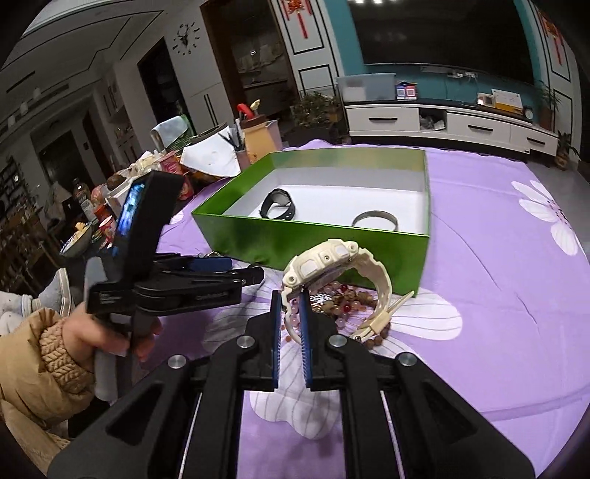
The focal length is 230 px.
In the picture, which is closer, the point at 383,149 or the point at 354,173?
the point at 383,149

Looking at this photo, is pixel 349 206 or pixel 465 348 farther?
pixel 349 206

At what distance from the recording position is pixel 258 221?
0.732 feet

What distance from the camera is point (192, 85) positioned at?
7.554ft

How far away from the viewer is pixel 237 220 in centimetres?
23.9

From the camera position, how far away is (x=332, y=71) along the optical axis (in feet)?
5.40

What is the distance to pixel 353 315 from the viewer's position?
7.60 inches

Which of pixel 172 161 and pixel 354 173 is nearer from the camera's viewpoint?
pixel 354 173

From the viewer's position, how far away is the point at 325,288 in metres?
0.22

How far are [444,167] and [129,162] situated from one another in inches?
184.71

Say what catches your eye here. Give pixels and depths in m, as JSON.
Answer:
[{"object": "cream watch", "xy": [332, 265], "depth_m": 0.128}]

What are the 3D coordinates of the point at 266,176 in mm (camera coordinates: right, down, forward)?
(-46, -115, 401)

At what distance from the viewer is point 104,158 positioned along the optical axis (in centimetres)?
331.8

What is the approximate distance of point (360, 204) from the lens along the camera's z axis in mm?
325

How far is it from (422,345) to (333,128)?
1.92m

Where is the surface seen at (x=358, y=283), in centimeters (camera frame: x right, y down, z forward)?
(6.4, 4.2, 21.0)

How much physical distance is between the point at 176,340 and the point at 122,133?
450.6cm

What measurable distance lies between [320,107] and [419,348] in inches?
81.72
